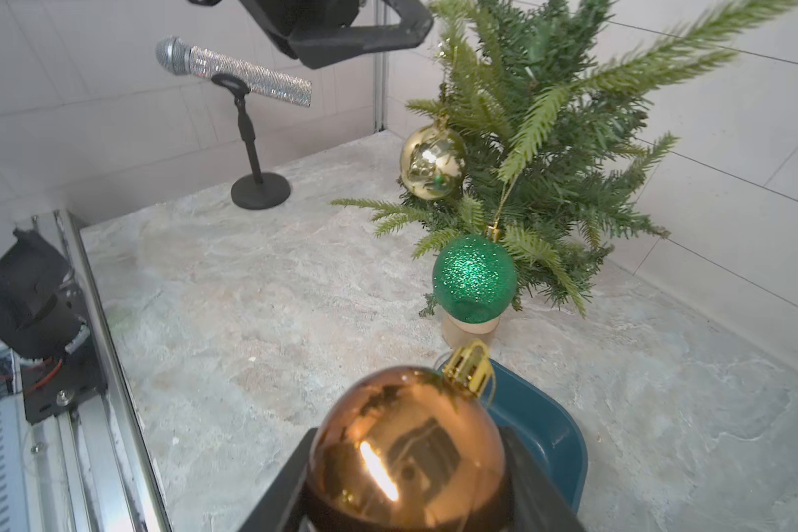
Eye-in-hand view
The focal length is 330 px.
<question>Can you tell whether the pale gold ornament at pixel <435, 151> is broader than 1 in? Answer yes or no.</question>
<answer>yes</answer>
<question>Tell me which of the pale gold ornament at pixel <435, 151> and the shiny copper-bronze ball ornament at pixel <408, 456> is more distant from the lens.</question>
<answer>pale gold ornament</answer>
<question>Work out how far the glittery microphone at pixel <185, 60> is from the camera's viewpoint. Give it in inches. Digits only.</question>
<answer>20.4</answer>
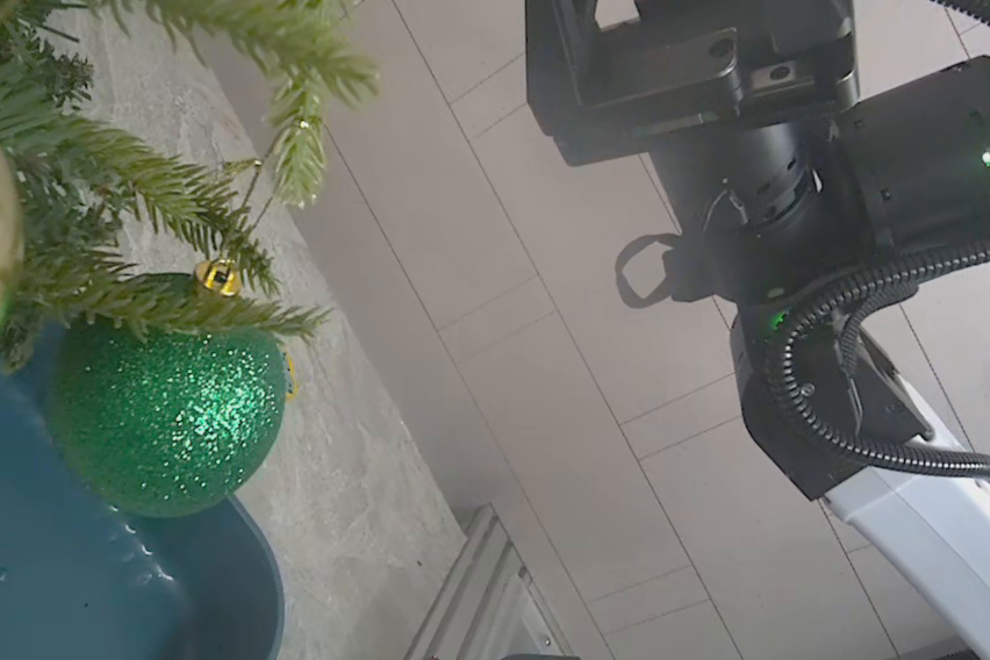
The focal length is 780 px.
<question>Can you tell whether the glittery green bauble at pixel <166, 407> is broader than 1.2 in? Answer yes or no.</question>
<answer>yes</answer>
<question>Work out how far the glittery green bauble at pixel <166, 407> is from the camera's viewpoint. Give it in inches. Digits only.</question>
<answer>7.0</answer>
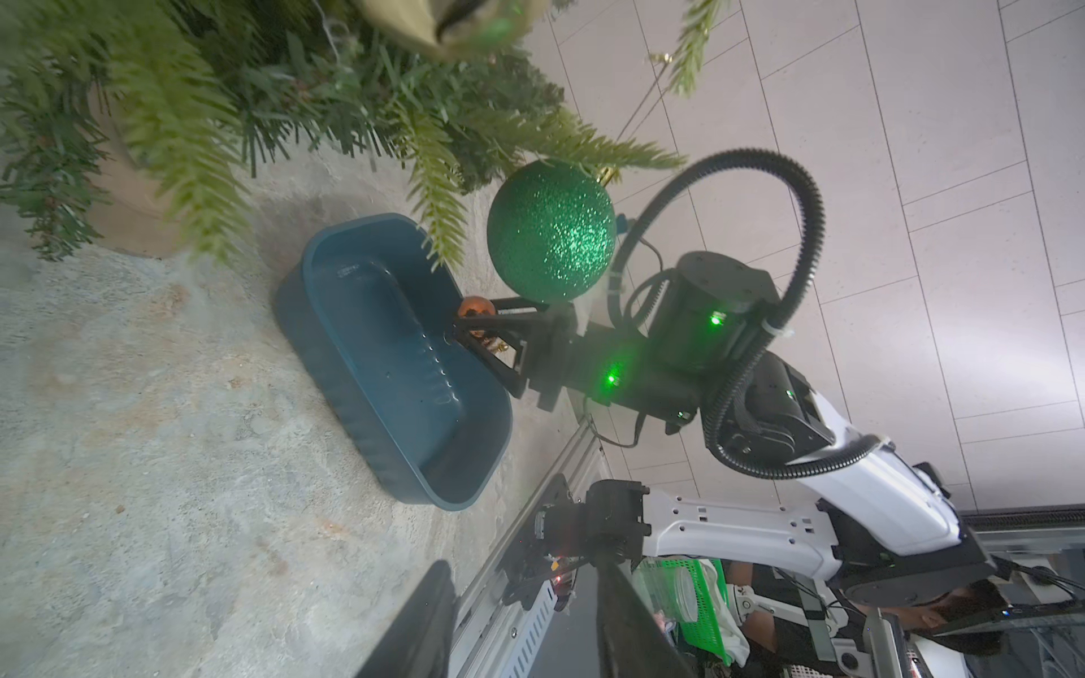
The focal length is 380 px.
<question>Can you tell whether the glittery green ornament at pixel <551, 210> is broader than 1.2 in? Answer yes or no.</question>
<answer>yes</answer>
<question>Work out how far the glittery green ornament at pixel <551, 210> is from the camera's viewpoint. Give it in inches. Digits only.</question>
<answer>6.3</answer>
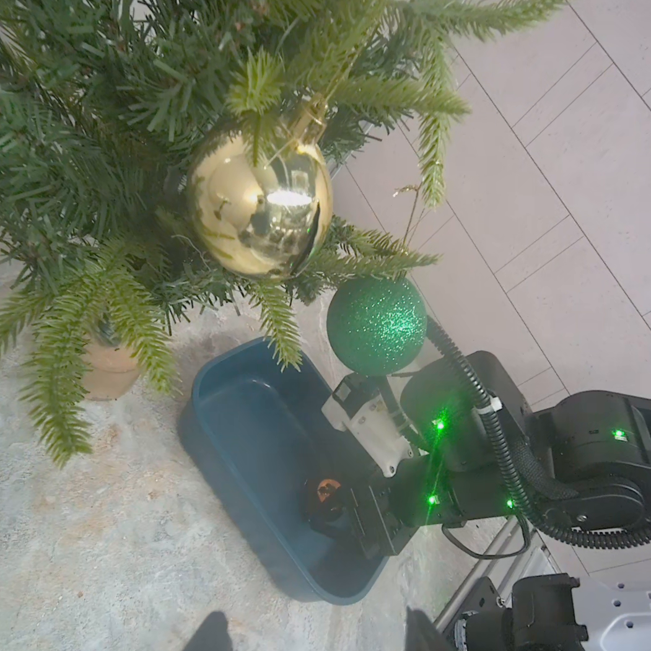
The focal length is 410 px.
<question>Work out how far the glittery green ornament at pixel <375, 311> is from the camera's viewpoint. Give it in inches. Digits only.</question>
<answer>8.6</answer>
